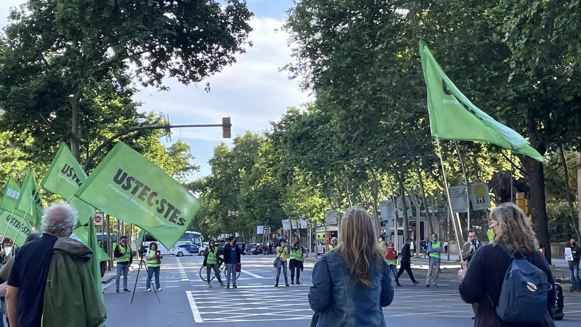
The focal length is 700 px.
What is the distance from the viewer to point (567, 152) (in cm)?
3912

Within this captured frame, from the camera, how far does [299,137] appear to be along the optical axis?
40594 mm

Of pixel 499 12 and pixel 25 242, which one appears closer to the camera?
pixel 25 242

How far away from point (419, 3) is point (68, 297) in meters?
18.6

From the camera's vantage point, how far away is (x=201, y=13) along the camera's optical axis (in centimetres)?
2139

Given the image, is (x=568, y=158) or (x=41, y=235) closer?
(x=41, y=235)

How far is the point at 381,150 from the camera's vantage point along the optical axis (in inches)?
1228

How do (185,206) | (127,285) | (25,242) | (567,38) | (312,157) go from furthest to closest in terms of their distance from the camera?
(312,157), (127,285), (567,38), (185,206), (25,242)

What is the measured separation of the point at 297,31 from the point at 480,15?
23.7 ft

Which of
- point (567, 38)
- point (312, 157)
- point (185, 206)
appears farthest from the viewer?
point (312, 157)

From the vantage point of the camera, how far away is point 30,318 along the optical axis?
16.1ft

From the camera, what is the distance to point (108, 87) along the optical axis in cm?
2180

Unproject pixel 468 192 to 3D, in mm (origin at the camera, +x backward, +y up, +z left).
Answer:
(-28141, -1164, -7197)

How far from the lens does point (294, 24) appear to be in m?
25.9

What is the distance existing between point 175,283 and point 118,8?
1168 centimetres

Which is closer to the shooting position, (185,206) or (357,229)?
(357,229)

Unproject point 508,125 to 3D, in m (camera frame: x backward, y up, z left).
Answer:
(-21.19, 1.17, -6.63)

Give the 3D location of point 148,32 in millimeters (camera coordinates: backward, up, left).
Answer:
(-19891, 3744, 4046)

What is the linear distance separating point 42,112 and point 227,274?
874 cm

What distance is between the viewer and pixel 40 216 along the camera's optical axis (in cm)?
1316

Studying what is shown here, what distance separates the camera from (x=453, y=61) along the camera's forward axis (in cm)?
2100

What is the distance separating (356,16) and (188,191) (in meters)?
17.7

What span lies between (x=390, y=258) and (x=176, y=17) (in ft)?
34.1
